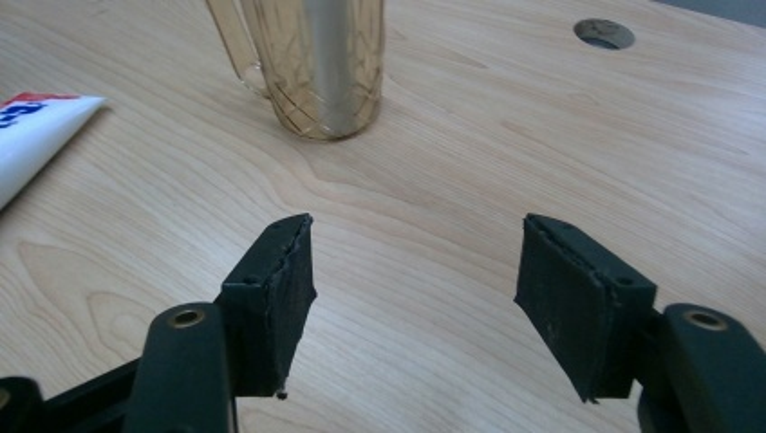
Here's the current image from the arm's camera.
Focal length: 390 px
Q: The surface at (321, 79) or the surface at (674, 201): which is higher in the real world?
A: The surface at (321, 79) is higher.
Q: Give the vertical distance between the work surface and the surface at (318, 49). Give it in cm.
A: It's 6.5 cm up.
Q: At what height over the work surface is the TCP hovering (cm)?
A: The tips are 7.7 cm up.
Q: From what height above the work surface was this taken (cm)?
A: The camera is at 17.3 cm.
